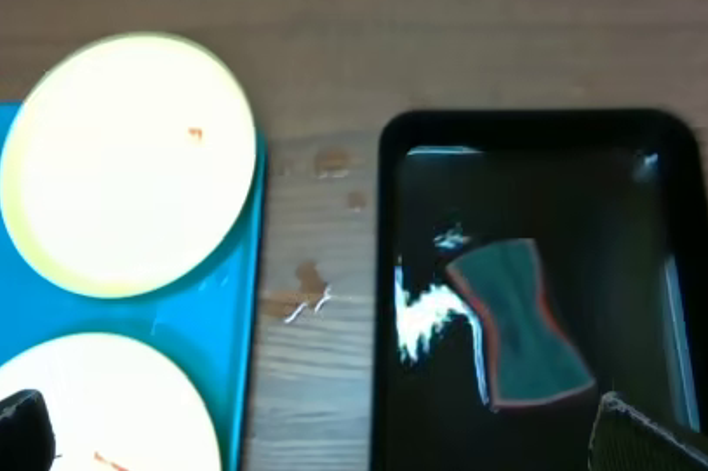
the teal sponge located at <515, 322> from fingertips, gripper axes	right by 107 millimeters / down by 111 millimeters / forward by 186 millimeters
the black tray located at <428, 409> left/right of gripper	right
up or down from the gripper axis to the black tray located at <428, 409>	down
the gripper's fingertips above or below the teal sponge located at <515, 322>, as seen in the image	below
